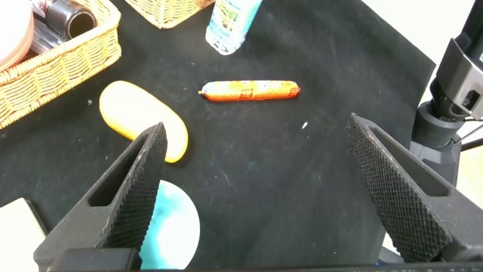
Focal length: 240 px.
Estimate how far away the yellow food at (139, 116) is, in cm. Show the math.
Actual size ≈ 11.2 cm
Endpoints: (102, 93), (186, 145)
Apparent size = √((186 - 102)² + (145 - 93)²) = 99 px
Distance = focal length · actual size / apparent size = 240 · 11.2 / 99 = 27.2 cm
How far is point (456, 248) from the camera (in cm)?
6.4
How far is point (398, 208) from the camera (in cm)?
8.5
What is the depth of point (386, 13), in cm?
65.2
